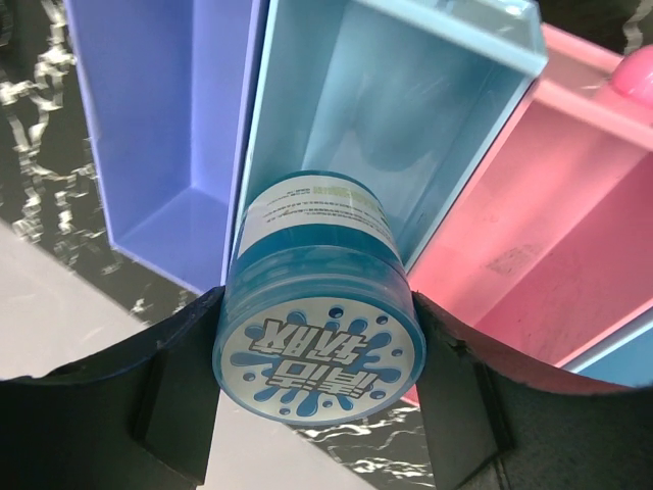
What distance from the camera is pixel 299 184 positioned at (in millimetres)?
147

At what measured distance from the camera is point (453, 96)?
172mm

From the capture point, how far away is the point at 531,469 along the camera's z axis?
6.4 cm

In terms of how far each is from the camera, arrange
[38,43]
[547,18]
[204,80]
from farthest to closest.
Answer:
[38,43]
[204,80]
[547,18]

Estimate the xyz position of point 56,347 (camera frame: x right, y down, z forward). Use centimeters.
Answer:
(-26.4, 9.6, 38.2)

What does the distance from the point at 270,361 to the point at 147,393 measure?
0.044 metres

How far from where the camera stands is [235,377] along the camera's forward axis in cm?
11.6

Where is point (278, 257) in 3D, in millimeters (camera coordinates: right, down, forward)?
(-14, 3, 115)

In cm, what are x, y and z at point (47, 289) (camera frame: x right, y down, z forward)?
(-28.6, 4.1, 40.1)

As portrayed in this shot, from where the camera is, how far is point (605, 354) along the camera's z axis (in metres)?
0.162

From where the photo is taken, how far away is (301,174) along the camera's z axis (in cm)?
15.3

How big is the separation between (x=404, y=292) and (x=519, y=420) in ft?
0.189

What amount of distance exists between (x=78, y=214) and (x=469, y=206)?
32.6cm

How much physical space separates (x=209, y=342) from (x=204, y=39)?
0.160 m

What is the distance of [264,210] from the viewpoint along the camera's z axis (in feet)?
0.459

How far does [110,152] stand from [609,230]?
0.232m

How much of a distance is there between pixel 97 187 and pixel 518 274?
30.9 centimetres

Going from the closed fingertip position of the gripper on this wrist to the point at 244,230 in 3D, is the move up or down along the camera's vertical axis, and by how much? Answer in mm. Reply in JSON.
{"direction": "up", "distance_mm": 26}

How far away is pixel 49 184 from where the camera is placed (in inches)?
13.07

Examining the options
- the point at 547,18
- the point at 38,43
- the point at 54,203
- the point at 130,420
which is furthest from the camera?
the point at 54,203

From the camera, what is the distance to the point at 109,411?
60 millimetres

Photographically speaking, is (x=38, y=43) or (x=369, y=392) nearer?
(x=369, y=392)

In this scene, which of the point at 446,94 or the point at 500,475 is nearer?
the point at 500,475

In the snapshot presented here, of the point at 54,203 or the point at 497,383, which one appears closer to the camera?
the point at 497,383

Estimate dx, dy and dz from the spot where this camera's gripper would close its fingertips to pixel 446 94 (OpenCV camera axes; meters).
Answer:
(0.053, -0.086, 0.023)

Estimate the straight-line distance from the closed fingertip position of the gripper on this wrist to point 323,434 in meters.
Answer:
0.361

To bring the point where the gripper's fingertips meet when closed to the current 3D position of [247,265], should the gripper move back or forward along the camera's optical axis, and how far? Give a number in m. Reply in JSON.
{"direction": "back", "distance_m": 0.029}
